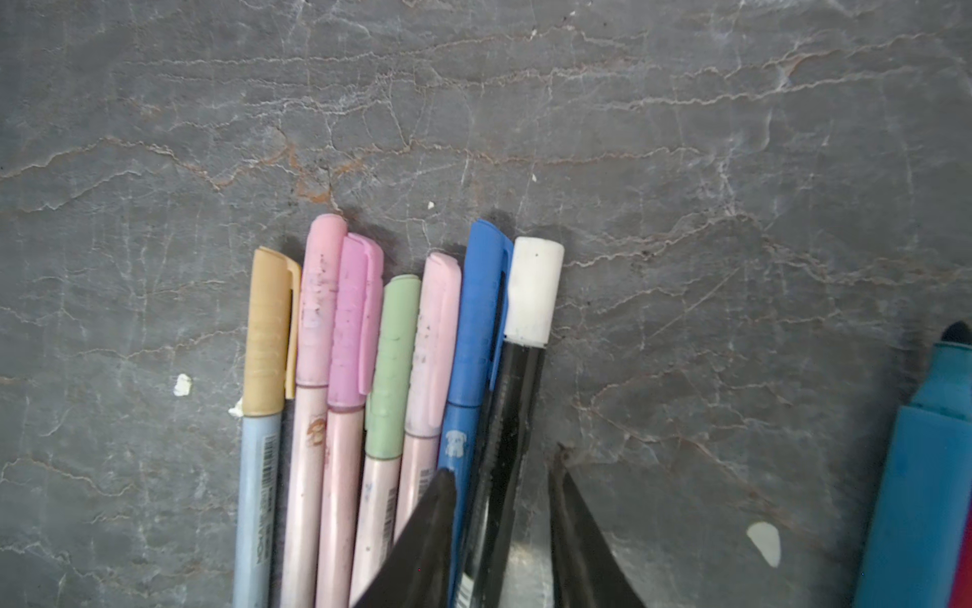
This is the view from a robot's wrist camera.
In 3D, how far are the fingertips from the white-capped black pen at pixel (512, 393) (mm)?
26

